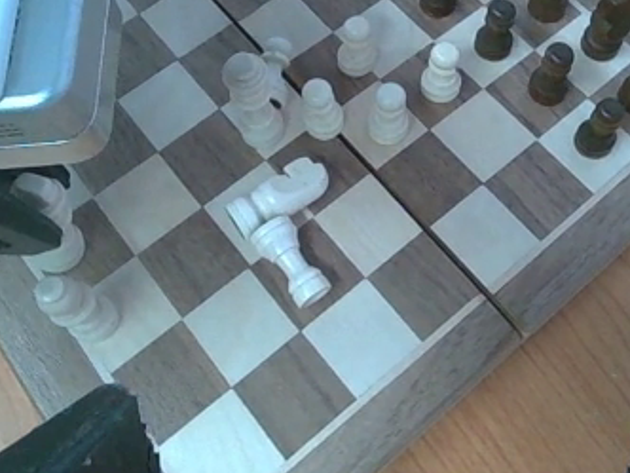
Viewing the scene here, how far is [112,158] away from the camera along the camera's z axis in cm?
29.7

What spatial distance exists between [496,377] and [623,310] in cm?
5.7

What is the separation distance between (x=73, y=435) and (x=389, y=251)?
0.204 m

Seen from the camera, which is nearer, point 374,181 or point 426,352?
point 426,352

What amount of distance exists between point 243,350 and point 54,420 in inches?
7.35

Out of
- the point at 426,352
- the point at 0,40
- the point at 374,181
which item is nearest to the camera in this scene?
the point at 0,40

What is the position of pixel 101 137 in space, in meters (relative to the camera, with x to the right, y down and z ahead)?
(-0.043, -0.020, 0.153)

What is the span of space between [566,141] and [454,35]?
0.216 ft

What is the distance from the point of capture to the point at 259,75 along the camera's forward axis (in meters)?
0.252

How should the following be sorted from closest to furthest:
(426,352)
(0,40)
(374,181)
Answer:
(0,40), (426,352), (374,181)

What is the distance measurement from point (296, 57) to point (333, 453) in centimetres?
15.5

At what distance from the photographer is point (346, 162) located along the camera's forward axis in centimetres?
28.8

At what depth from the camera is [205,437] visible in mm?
258

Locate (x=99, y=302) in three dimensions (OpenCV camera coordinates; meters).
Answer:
(-0.073, 0.022, 0.264)

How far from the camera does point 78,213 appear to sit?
0.951 ft

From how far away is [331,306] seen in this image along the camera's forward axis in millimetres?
269

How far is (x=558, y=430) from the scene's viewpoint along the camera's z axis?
272mm

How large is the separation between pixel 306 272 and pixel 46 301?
8.3cm

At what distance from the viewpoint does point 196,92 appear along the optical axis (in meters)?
0.304

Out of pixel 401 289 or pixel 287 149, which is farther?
pixel 287 149

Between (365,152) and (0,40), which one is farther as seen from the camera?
(365,152)

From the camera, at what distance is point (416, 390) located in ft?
0.843

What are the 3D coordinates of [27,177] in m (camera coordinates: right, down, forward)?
(-0.089, -0.019, 0.237)
